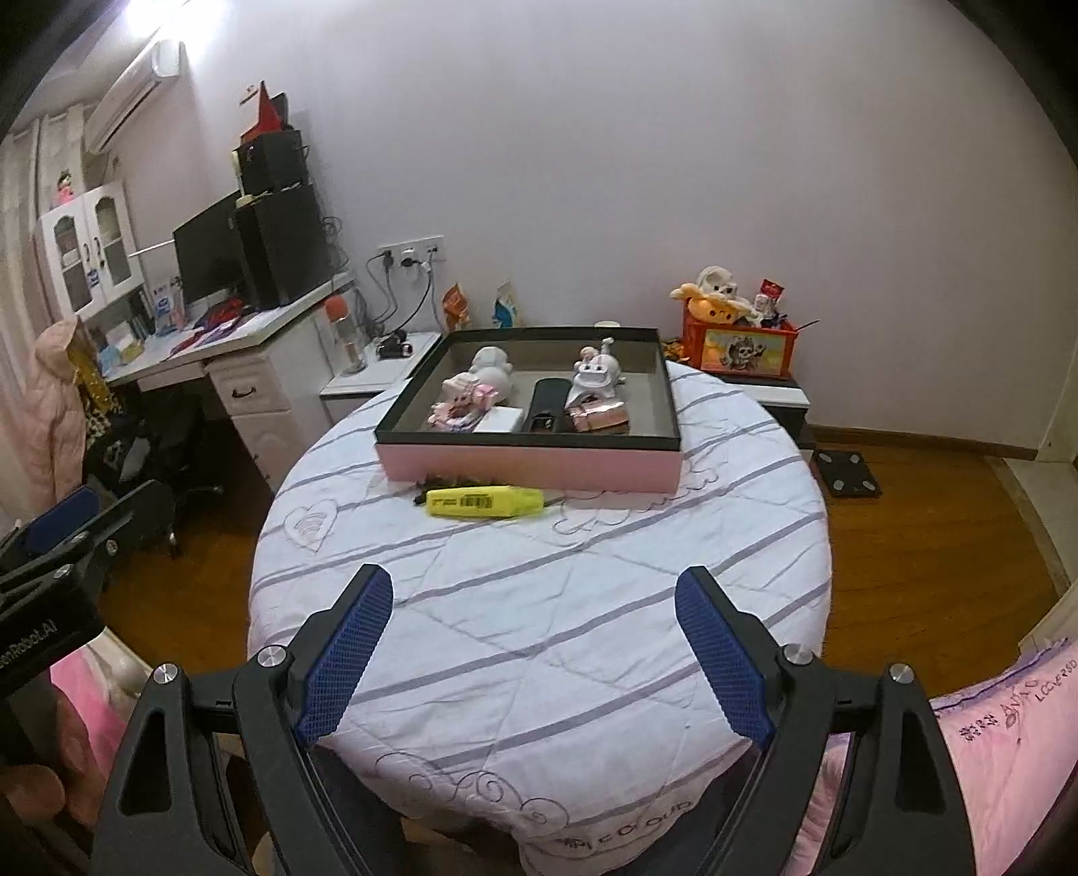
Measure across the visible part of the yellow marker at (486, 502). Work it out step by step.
Physical size ≈ 10.7 cm
Opposite edges: (424, 502), (545, 502)
Size in the image = 545 − 424 = 121 px
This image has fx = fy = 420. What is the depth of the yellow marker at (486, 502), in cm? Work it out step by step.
Depth = focal length × physical size ÷ size in the image = 420 × 10.7 ÷ 121 = 37.1 cm
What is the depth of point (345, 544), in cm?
34.2
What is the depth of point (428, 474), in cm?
39.4
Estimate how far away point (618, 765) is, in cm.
19.0
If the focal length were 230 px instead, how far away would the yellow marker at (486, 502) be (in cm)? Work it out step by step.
Depth = focal length × physical size ÷ size in the image = 230 × 10.7 ÷ 121 = 20.3 cm
